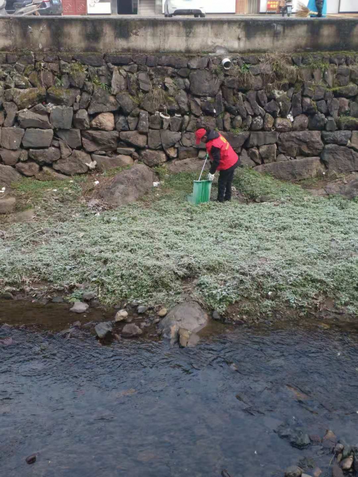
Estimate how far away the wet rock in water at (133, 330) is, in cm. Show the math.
Edge pixels: (121, 332), (142, 332)
Actual span: about 25.3 cm
Span in the image = 142 - 121 = 21 px
Focal length: about 480 px
Distance = focal length * actual span / span in the image = 480 * 25.3 / 21 = 578.3 cm
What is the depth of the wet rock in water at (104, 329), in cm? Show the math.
Edge pixels: (94, 329), (112, 329)
Actual span: about 21.7 cm
Span in the image = 112 - 94 = 18 px
Distance = focal length * actual span / span in the image = 480 * 21.7 / 18 = 578.7 cm
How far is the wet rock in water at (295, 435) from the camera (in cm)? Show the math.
Edge pixels: (280, 425), (308, 446)
Actual span: about 29.8 cm
Span in the image = sqrt((308 - 280)^2 + (446 - 425)^2) = 35 px
Distance = focal length * actual span / span in the image = 480 * 29.8 / 35 = 408.7 cm
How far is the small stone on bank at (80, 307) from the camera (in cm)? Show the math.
Edge pixels: (70, 308), (88, 308)
Actual span: about 23.6 cm
Span in the image = 88 - 70 = 18 px
Distance = focal length * actual span / span in the image = 480 * 23.6 / 18 = 629.3 cm
